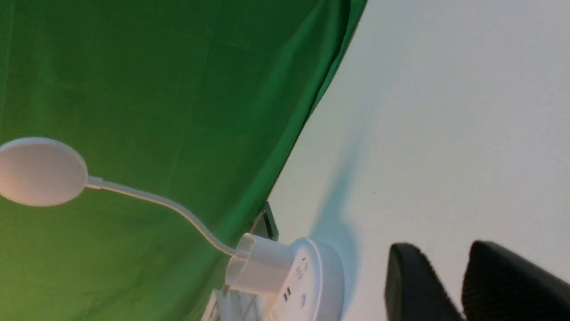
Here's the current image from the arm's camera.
Of pixel [474, 302] and pixel [436, 195], is the latter farther from the camera? yes
Is it pixel [278, 303] or pixel [533, 55] that's farther from the camera? pixel [278, 303]
Report the depth value at pixel [258, 158]. [centimetres] 67.4 cm
